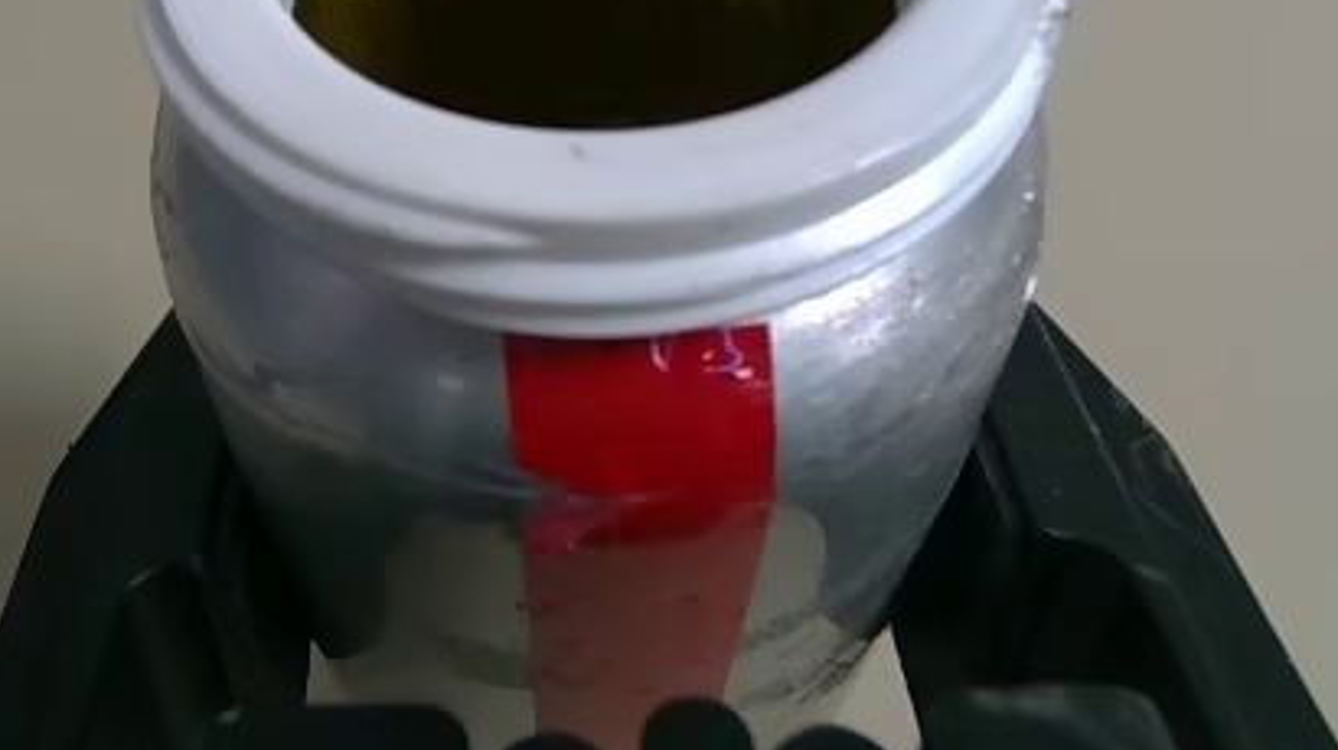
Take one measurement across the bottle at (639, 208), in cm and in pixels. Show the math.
True size ≈ 5.0 cm
Edge pixels: (155, 208), (1039, 208)
Size in the image = 1039 − 155 = 884 px
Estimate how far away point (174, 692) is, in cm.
8.1
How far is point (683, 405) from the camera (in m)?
0.064
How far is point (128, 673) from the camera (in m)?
0.076
